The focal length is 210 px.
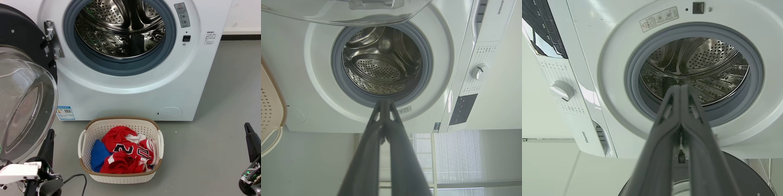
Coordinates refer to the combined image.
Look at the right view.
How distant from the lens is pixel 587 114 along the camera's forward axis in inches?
24.91

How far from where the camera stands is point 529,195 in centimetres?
149.5

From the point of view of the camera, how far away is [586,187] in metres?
1.468

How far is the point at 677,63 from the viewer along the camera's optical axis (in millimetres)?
938

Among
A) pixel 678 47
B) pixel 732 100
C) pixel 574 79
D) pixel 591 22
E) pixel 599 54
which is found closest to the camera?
pixel 591 22

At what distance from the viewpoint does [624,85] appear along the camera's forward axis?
55.4 cm

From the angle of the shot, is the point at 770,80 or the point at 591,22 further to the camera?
the point at 770,80

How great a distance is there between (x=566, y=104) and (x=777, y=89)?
0.561 metres

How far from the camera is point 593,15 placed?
41.5 cm

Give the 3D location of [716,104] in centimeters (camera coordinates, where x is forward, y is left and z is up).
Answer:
(66.7, -20.2, -2.0)

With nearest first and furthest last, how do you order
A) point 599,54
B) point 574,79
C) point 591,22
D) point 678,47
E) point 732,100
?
point 591,22
point 599,54
point 574,79
point 732,100
point 678,47

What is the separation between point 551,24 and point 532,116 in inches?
58.10

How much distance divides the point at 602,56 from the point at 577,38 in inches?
2.49

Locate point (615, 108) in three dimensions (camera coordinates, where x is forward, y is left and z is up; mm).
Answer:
(616, 103, -27)

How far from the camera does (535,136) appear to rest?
1901 mm

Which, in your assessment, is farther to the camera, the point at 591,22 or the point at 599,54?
the point at 599,54

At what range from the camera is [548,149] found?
71.07 inches

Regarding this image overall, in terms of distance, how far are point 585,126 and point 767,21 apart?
561 mm

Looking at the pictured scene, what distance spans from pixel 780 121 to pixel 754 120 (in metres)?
0.069

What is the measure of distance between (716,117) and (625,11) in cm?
39.6

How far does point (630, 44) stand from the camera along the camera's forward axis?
1.538 feet

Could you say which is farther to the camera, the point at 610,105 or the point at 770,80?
the point at 610,105

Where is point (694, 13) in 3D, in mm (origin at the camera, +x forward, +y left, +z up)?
(403, -80, 165)
